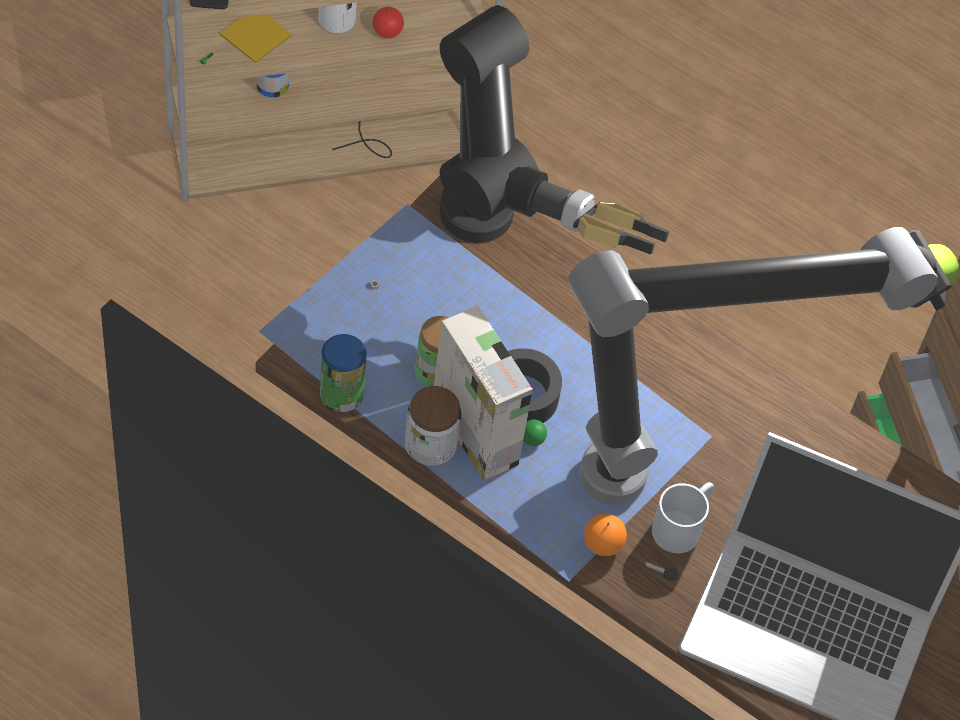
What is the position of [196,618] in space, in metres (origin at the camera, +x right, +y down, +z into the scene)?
(-0.432, 0.394, 3.607)

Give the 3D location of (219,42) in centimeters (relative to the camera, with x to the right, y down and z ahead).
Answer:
(-51.0, -62.1, 462.8)

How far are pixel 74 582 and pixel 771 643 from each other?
1537mm

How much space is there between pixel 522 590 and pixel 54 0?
8.806 ft

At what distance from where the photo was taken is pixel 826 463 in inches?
132.04

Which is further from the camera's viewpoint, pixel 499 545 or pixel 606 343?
pixel 499 545

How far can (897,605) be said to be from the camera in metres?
3.439

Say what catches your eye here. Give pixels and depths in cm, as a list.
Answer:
- box [483,391]: 335.5 cm
- laptop [825,585]: 344.8 cm

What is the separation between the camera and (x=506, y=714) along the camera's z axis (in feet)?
10.252

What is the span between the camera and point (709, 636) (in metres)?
3.387

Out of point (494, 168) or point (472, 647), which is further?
point (494, 168)

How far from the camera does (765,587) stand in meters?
3.437

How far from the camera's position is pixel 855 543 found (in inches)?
134.23

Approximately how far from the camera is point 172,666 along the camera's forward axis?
382.7cm

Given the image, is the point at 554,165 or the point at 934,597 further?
the point at 554,165

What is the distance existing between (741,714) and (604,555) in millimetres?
1031

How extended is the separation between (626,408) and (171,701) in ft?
3.593

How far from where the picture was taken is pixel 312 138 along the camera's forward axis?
4978 mm
